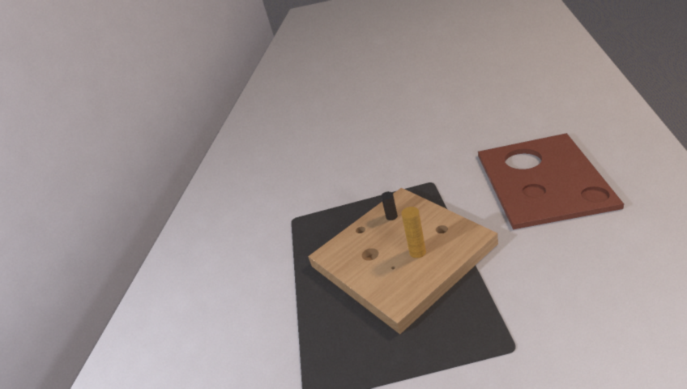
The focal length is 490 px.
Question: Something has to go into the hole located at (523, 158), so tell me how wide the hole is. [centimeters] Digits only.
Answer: 5.5

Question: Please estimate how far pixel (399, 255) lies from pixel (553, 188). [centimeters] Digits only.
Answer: 24.4

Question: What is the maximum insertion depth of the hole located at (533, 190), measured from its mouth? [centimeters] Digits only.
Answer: 0.4

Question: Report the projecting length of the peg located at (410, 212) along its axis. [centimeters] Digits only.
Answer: 6.8

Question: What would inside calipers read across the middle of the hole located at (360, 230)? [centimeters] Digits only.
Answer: 1.4

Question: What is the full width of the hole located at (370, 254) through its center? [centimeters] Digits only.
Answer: 2.3

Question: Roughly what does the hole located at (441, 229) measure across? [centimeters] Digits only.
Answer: 1.6

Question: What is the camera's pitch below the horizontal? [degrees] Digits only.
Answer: 36

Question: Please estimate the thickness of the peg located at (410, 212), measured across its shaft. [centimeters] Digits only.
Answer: 2.2

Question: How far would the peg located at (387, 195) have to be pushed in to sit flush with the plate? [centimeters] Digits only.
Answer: 3.9

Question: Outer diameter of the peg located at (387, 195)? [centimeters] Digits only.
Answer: 1.7

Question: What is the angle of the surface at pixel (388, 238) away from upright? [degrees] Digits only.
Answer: 90

